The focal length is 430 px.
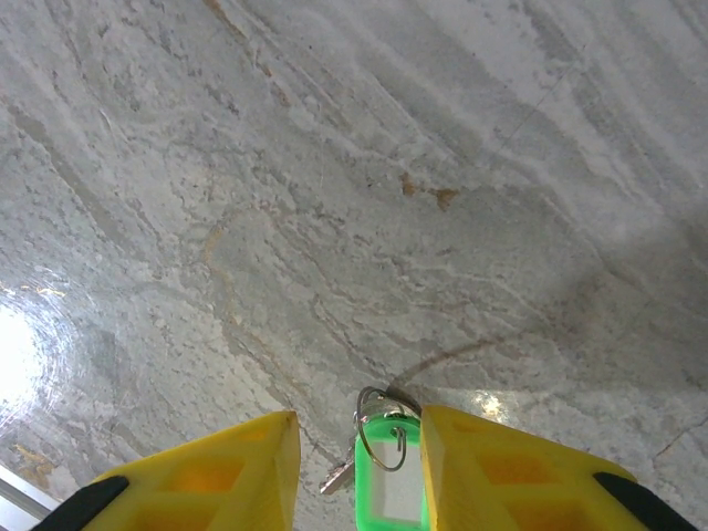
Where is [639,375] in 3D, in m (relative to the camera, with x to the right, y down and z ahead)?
(0.060, 0.023, 0.090)

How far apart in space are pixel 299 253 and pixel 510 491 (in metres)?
0.062

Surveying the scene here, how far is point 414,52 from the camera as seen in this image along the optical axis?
7.8cm

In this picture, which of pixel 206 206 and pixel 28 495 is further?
pixel 28 495

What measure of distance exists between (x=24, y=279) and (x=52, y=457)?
70mm

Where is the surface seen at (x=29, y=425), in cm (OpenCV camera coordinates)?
(-11.1, 5.4, 14.6)

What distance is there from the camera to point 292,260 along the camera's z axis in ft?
0.326

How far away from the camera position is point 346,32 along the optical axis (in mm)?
80

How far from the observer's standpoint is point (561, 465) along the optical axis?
2.61 inches

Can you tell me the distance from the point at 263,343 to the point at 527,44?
0.086 m

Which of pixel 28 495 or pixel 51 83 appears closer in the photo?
pixel 51 83

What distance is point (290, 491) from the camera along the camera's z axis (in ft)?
0.278

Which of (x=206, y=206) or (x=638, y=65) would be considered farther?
(x=206, y=206)

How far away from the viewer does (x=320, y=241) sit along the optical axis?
3.79 inches

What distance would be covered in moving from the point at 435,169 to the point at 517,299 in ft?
0.105

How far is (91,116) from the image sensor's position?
0.099m

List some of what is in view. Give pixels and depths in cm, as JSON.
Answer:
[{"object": "keys", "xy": [386, 489], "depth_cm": 11.8}]

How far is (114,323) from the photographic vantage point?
12.0 centimetres
